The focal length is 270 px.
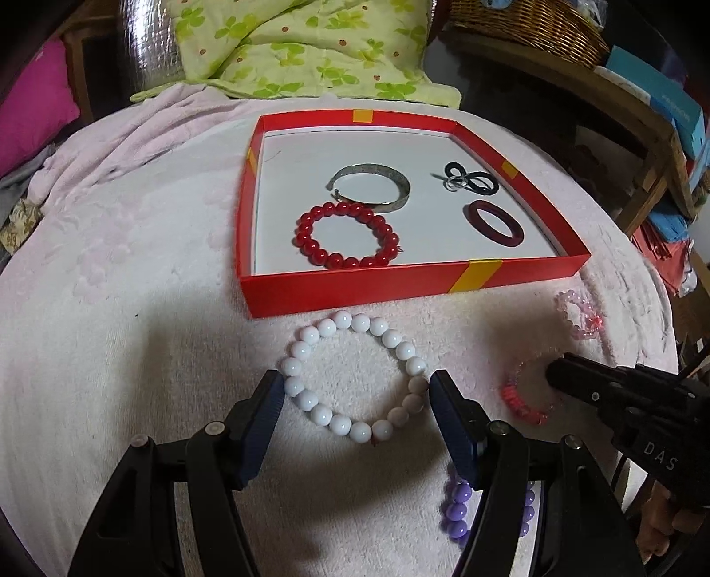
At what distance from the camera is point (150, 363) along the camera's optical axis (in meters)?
0.119

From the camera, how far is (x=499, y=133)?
43.7cm

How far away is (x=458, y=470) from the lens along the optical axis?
0.252 ft

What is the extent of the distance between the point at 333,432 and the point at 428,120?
0.377m

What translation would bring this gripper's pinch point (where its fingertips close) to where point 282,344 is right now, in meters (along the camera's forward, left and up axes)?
(0.005, 0.037, 0.015)

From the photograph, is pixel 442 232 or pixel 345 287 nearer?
pixel 345 287

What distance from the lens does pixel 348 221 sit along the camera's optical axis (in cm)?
17.9

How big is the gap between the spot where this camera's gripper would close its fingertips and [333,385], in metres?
0.012

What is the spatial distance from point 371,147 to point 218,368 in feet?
0.846

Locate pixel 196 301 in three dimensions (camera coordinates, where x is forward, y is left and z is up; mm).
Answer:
(146, 96, 2)

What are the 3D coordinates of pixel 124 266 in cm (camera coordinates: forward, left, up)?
(15.3, 17.8, 2.9)

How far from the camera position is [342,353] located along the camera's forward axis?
0.134m

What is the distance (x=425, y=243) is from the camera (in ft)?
0.578

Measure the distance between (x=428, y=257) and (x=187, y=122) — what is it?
0.444 meters

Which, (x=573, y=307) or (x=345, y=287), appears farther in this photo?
(x=573, y=307)

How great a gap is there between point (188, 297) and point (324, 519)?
14.4 cm

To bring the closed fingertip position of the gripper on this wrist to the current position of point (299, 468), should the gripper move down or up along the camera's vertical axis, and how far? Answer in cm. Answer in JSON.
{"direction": "down", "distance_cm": 3.7}

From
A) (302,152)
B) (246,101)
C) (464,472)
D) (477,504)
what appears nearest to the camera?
(464,472)

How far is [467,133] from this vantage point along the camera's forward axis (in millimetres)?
292

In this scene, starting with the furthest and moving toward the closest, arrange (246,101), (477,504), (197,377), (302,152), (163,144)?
(246,101), (163,144), (302,152), (197,377), (477,504)

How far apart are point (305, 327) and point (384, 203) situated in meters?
0.106

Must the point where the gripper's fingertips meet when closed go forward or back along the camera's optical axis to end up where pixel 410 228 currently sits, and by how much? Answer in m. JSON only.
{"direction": "forward", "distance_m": 0.052}

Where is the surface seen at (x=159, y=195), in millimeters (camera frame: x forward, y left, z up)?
(203, 193, 109)

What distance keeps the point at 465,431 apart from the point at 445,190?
0.686 ft

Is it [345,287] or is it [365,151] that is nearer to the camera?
[345,287]

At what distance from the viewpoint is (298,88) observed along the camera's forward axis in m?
0.439

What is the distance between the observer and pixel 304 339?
0.447 ft
